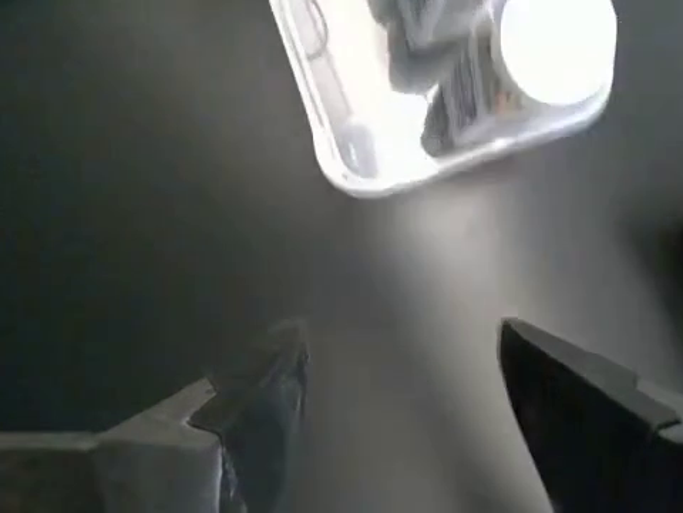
the surface at column 457, row 275 distance from lens = 0.287 m
range to the surface at column 615, row 394 = 0.065 m
lens-to-surface at column 123, row 154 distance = 0.288 m
camera-nearest of the surface at column 626, row 459 and the surface at column 273, row 252 = the surface at column 626, row 459
the surface at column 22, row 69 depth (from camera) = 0.287 m
the surface at column 410, row 177 camera depth = 0.283 m
